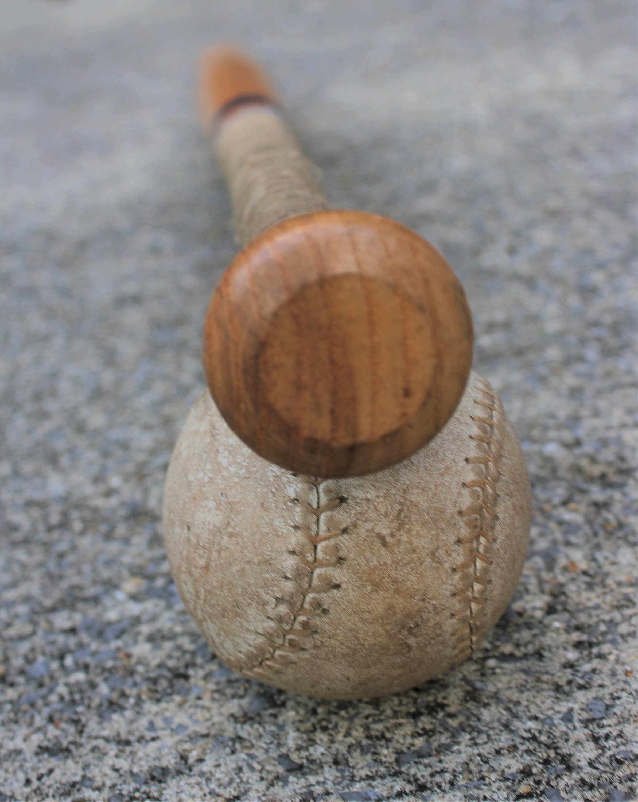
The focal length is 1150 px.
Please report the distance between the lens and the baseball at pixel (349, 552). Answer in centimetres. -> About 25.3 cm
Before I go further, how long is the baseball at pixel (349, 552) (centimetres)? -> About 8.0 cm
